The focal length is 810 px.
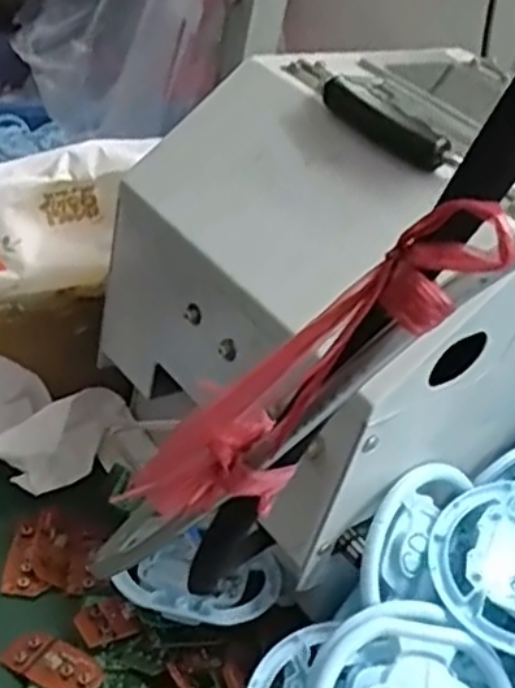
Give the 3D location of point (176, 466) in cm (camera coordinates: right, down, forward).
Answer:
(-2.7, 4.1, 26.3)

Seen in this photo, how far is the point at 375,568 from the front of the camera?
415 millimetres

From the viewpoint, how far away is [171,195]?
1.569ft

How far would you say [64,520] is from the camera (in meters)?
0.525

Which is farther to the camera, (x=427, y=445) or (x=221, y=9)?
(x=221, y=9)

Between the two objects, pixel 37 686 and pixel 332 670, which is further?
pixel 37 686

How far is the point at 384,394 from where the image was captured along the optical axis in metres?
0.364

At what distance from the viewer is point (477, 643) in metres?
0.397

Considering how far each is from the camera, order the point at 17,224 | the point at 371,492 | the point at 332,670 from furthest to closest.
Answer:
the point at 17,224 → the point at 371,492 → the point at 332,670

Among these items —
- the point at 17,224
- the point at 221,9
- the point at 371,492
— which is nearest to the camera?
the point at 371,492

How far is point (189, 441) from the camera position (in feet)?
0.846

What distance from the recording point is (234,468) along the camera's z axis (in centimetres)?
25.7

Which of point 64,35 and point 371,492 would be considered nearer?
point 371,492

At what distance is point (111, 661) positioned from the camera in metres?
0.450

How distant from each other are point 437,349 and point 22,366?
1.084 feet

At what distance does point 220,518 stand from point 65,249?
0.942 feet

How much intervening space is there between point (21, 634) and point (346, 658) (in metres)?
0.198

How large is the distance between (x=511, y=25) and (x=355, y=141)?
486 mm

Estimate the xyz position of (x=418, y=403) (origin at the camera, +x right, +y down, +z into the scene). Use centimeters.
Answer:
(7.8, 3.0, 39.5)

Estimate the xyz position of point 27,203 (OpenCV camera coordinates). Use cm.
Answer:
(-14.4, -8.6, 52.2)

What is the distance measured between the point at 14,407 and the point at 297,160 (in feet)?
0.940

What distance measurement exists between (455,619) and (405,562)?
0.132 ft

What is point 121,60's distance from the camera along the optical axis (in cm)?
71.0
